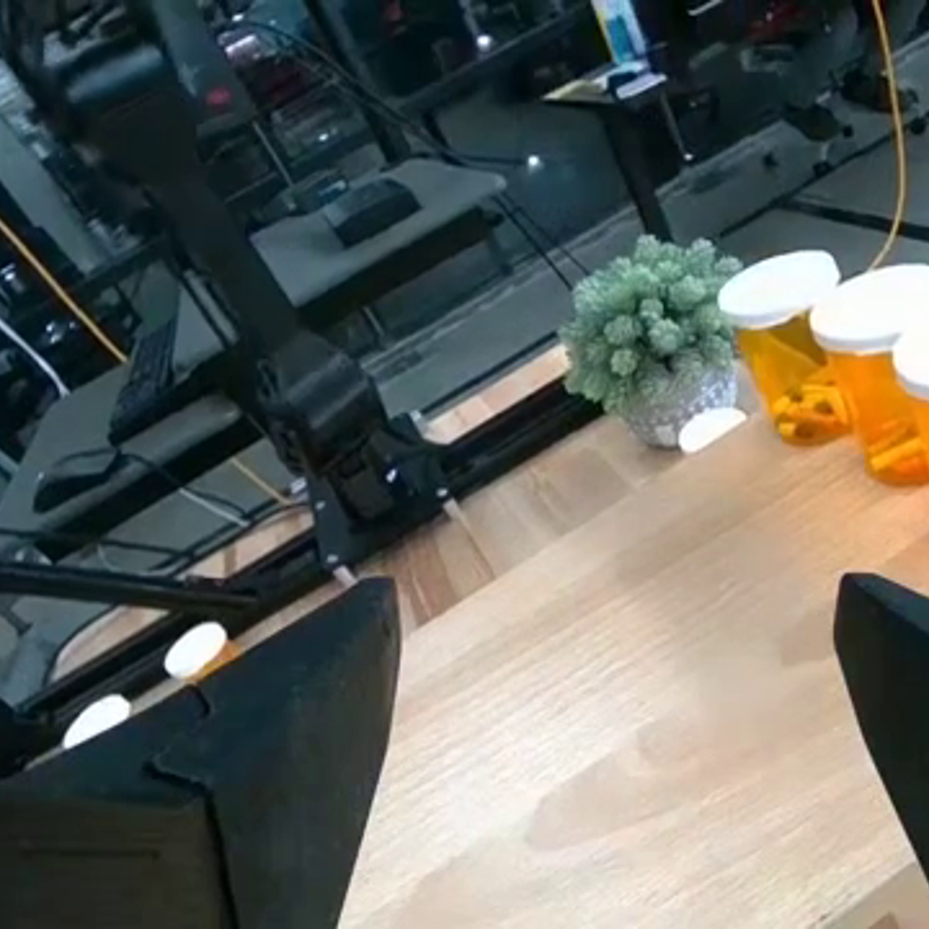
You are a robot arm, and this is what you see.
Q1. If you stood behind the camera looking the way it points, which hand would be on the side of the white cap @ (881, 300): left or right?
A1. right

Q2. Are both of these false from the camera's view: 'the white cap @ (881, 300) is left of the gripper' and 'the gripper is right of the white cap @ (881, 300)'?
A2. yes

